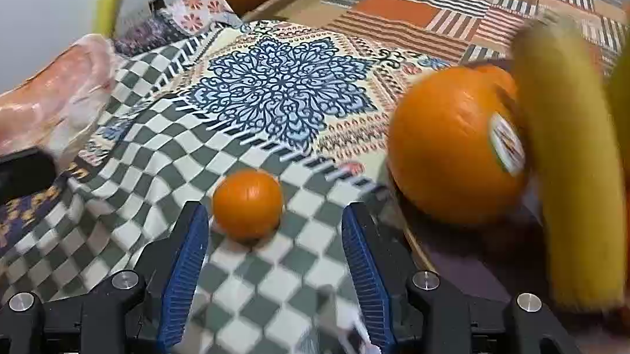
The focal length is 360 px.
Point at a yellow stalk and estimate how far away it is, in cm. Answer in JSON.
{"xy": [573, 170], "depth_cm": 8.6}
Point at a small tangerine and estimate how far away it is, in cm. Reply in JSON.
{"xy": [248, 197], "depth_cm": 15.4}
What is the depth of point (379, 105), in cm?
22.8
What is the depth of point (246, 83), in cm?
27.2
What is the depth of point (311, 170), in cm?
19.6
